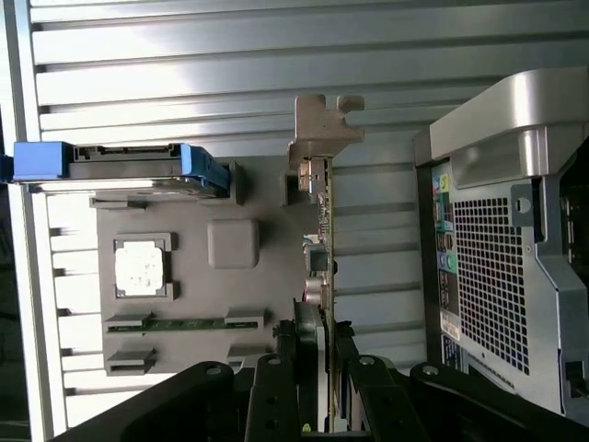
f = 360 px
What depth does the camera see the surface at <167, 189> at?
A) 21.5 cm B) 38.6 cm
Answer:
A) 21.5 cm
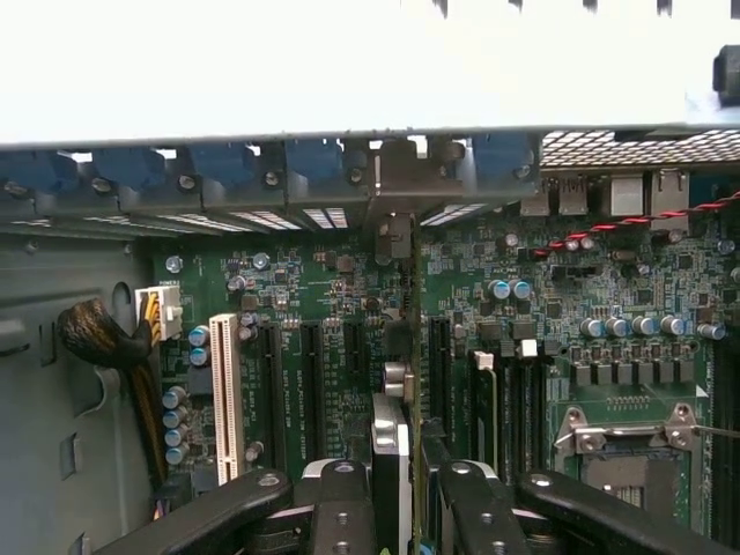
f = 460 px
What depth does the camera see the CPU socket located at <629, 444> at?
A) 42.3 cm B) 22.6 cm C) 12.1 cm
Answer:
B) 22.6 cm
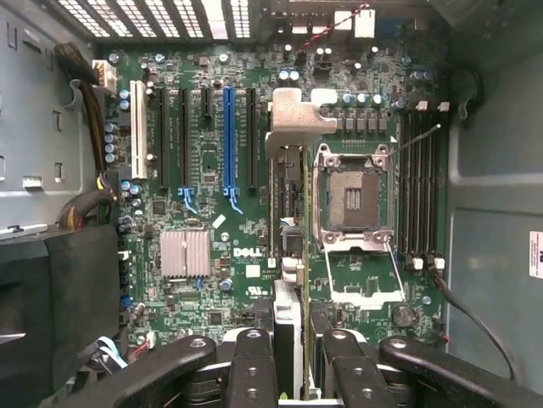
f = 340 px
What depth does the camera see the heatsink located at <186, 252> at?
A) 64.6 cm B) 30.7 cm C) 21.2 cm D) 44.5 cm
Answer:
B) 30.7 cm
